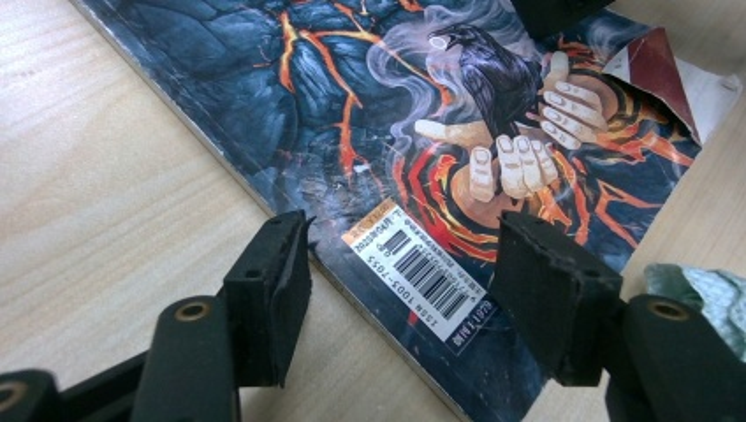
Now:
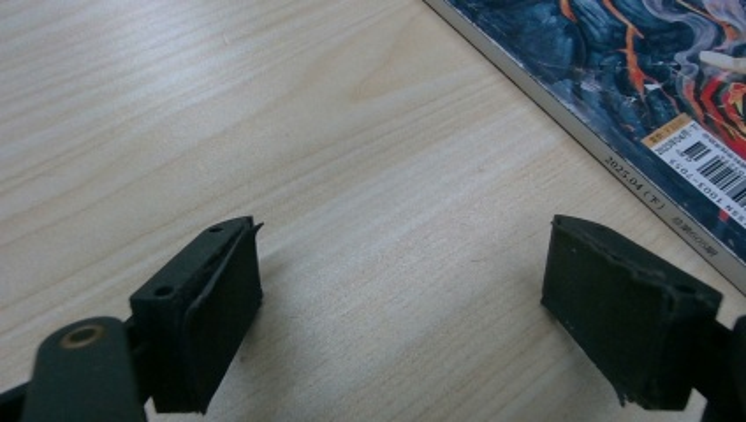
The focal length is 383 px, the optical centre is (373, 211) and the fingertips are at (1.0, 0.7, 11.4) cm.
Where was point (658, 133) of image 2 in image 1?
[360, 225]
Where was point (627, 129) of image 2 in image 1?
[328, 224]
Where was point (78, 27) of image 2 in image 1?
out of view
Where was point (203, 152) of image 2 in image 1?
out of view
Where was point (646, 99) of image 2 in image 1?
[353, 184]
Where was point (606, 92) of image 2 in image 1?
[311, 179]
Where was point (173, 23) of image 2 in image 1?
out of view
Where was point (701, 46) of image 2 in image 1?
[417, 114]
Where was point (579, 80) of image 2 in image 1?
[284, 166]
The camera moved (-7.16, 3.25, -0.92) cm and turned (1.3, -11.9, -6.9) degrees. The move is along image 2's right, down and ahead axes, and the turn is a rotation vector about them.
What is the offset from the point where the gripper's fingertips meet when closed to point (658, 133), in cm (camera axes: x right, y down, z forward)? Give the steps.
Match in image 1: (360, 225)
Lens distortion: small
Corrected for the turn = (360, 225) rotated by (-1.3, 11.9, 6.9) degrees = (438, 237)
Disparity in x = 438 − 658 = -220 px
Pixels from centre = 438 − 373 = 65 px
Depth = (focal length × move right − pixels from centre × move ahead) / disparity = (383 × (-7.16) − 65 × (-0.92)) / (-220) = (-2742.28 − (-59.8)) / (-220) = -2682.48 / (-220) = 12.2 cm
Right of the camera = (x − centre x) × depth / focal length = (658 − 373) × 12.2 / 383 = 9.1 cm
Down from the camera = (y − centre y) × depth / focal length = (133 − 211) × 12.2 / 383 = -2.5 cm
From the fingertips = (right, down, depth) − fingertips = (9.1, -2.5, 12.2) − (1.0, 0.7, 11.4) = (8.1, -3.2, 0.8) cm
Is that point where the fingertips would close? no
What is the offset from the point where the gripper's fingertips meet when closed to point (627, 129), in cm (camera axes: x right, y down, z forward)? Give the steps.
Match in image 1: (328, 224)
Lens distortion: small
Corrected for the turn = (328, 224) rotated by (-1.3, 11.9, 6.9) degrees = (406, 232)
Disparity in x = 406 − 627 = -221 px
Pixels from centre = 406 − 373 = 33 px
Depth = (focal length × move right − pixels from centre × move ahead) / disparity = (383 × (-7.16) − 33 × (-0.92)) / (-221) = (-2742.28 − (-30.36)) / (-221) = -2711.92 / (-221) = 12.3 cm
Right of the camera = (x − centre x) × depth / focal length = (627 − 373) × 12.3 / 383 = 8.2 cm
Down from the camera = (y − centre y) × depth / focal length = (129 − 211) × 12.3 / 383 = -2.6 cm
From the fingertips = (right, down, depth) − fingertips = (8.2, -2.6, 12.3) − (1.0, 0.7, 11.4) = (7.2, -3.3, 0.9) cm
Is that point where the fingertips would close? no
